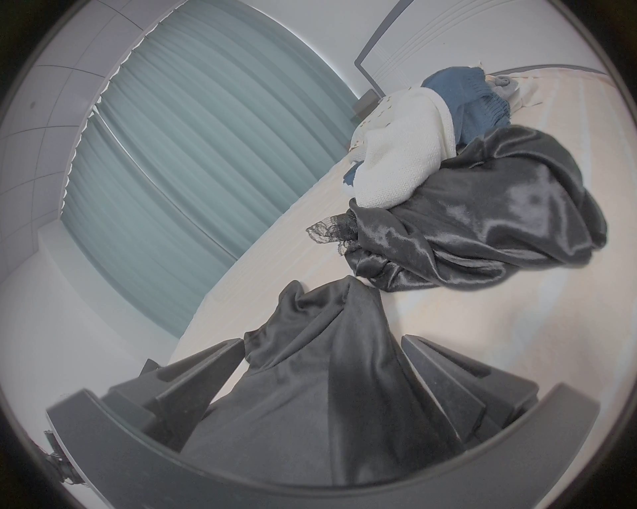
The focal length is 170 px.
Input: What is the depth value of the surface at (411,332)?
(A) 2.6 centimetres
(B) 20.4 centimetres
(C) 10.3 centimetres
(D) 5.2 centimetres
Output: (C)
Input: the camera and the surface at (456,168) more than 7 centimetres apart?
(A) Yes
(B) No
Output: (A)
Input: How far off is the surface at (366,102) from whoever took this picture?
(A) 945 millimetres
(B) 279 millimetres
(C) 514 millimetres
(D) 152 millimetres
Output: (A)
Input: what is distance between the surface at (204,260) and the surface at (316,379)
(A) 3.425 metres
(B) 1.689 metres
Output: (B)
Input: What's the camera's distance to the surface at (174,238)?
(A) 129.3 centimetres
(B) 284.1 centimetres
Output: (A)
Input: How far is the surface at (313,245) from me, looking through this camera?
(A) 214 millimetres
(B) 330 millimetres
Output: (B)
